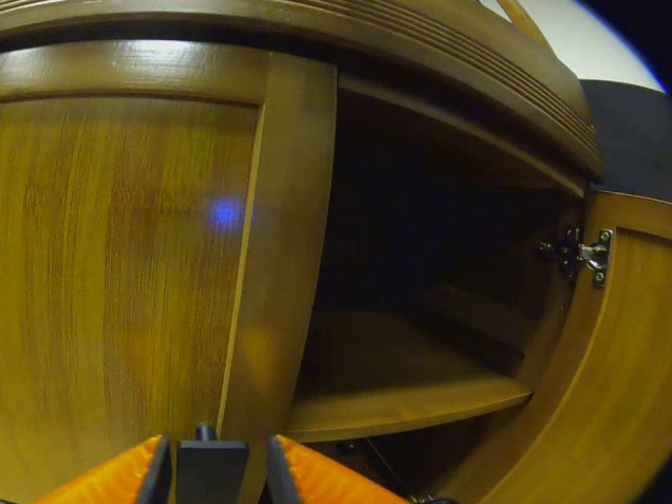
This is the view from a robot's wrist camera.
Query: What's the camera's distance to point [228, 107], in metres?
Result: 0.116 m
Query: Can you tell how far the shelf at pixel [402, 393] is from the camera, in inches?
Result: 9.2 in
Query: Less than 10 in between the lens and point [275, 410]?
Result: Yes
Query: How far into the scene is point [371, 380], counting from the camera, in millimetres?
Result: 249 mm
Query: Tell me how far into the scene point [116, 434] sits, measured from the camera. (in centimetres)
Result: 11.9 cm
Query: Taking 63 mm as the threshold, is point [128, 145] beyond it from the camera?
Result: Yes
